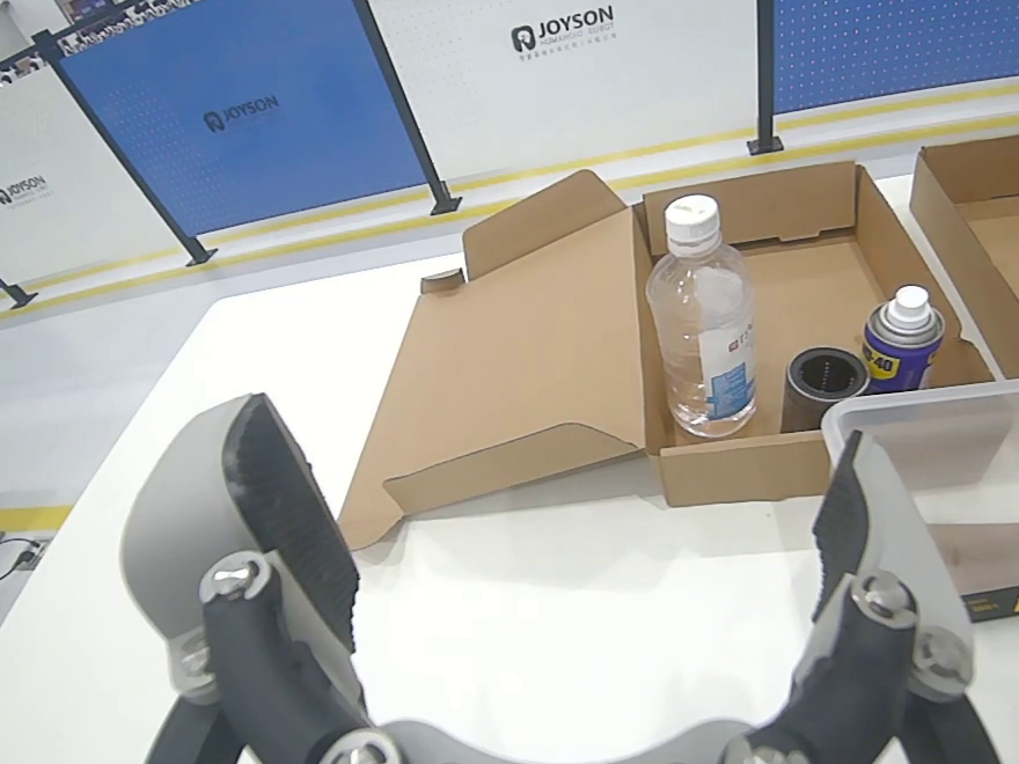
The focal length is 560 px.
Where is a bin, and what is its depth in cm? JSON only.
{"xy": [994, 395], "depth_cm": 29.0}
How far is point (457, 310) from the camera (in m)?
0.60
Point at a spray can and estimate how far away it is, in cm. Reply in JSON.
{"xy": [903, 340], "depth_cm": 33.1}
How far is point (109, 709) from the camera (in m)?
0.40
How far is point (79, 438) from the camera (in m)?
2.18
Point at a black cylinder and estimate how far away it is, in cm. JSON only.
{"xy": [816, 387], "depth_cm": 37.1}
